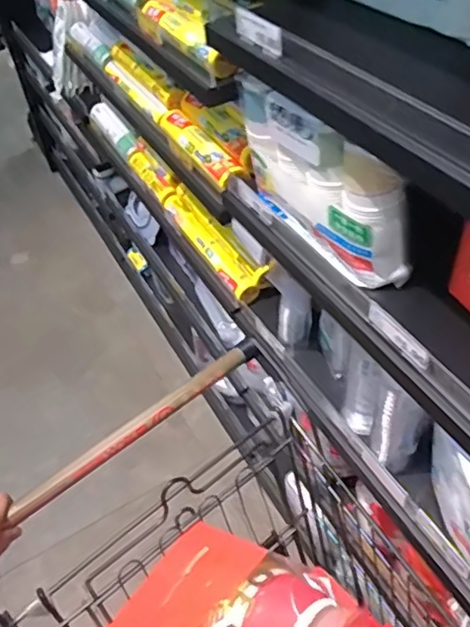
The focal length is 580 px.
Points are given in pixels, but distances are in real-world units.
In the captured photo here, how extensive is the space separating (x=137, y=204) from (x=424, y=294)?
1.071 metres

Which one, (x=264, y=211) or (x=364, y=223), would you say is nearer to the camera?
(x=364, y=223)

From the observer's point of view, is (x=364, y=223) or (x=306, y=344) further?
(x=306, y=344)

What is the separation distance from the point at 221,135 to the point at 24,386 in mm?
1120

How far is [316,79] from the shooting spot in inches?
24.45

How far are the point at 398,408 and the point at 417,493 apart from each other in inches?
6.33

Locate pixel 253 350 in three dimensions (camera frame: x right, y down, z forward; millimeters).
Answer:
(26, 50, 842)

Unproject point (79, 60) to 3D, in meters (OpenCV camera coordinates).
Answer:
(-0.415, -0.677, 1.478)

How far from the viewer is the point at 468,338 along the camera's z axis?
760 mm

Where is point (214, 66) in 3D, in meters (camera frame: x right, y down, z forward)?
(-0.028, -0.347, 0.782)

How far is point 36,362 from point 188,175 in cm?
94.4

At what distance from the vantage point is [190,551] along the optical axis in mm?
728

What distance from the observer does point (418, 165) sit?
658 millimetres

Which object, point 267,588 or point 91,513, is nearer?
point 267,588

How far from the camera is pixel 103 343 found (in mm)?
2142

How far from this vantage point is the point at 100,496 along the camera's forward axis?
5.262ft

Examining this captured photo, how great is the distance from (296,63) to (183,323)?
121.5 centimetres

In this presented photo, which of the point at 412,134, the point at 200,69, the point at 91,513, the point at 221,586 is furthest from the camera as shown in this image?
the point at 91,513

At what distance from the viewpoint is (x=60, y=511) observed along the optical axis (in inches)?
61.76

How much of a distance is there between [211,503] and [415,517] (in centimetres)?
29.0

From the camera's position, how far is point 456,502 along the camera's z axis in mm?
772

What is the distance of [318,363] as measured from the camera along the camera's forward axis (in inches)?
41.79

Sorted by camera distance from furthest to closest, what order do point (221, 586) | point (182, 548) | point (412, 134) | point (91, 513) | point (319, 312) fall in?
1. point (91, 513)
2. point (319, 312)
3. point (182, 548)
4. point (221, 586)
5. point (412, 134)
